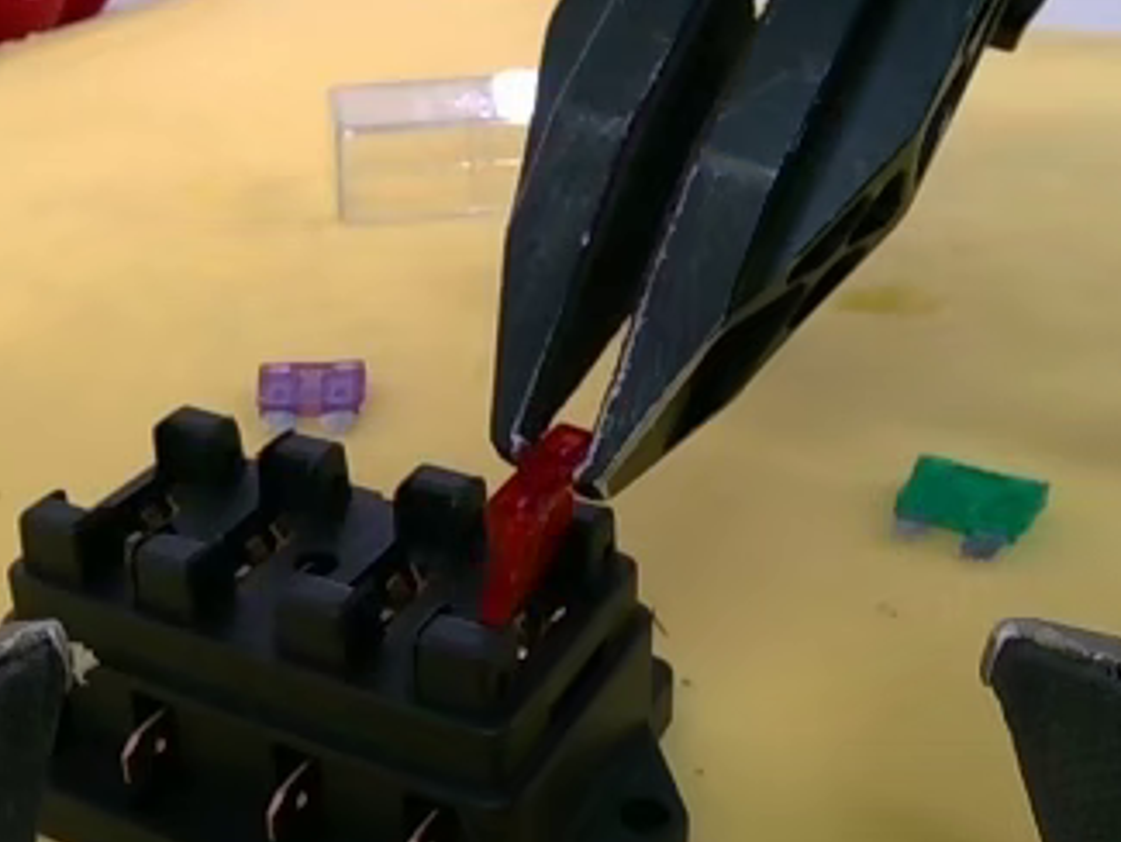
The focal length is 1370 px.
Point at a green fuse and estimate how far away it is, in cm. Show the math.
Location: (988, 508)
Opposite edges: (897, 494), (1028, 524)
Apparent size = sqrt((1028 - 897)^2 + (524 - 494)^2) = 134 px
Real size ≈ 1.8 cm
Depth = focal length * real size / apparent size = 1370 * 1.8 / 134 = 18.4 cm
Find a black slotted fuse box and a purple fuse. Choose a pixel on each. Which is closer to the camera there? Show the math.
Black slotted fuse box: at (381, 778), depth ≈ 13.2 cm
Purple fuse: at (325, 391), depth ≈ 23.9 cm
Depths: 13.2 < 23.9
Closer: black slotted fuse box
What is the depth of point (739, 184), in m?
0.115
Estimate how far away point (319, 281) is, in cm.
29.3
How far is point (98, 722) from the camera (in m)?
0.151
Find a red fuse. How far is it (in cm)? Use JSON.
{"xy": [532, 508], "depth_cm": 12.8}
